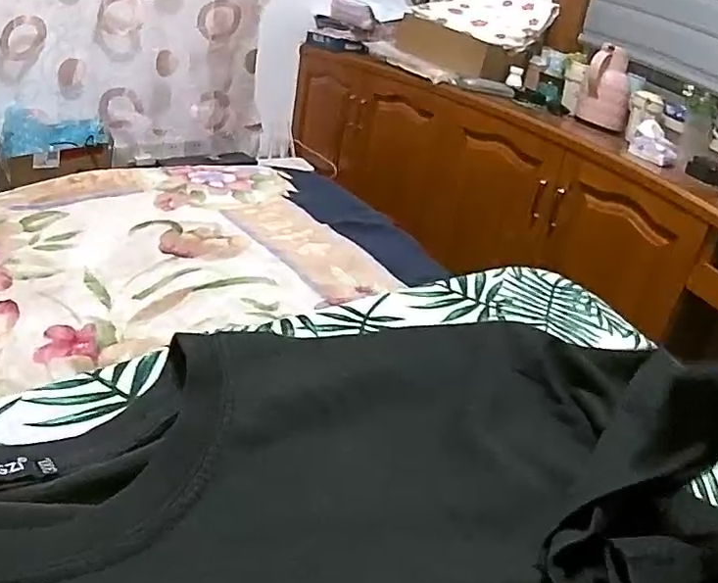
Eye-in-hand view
I need the actual distance from pixel (354, 201) to pixel (54, 562), not the on-screen one. Report lengths in cm.

121.2

Check the photo: how much farther is pixel (354, 201) than pixel (199, 399)? Report lengths in cm.

109.3

How far is pixel (110, 385) from pixel (199, 399)? Report lengths in cm.

4.8

Is pixel (662, 134) in excess of 320 cm from the lens? (yes/no)

no

Which would the camera see as farther away: pixel (54, 562) or pixel (110, 385)?

pixel (110, 385)

What distance separates pixel (181, 89) from pixel (386, 382)? Report lengths in cm.

179.6

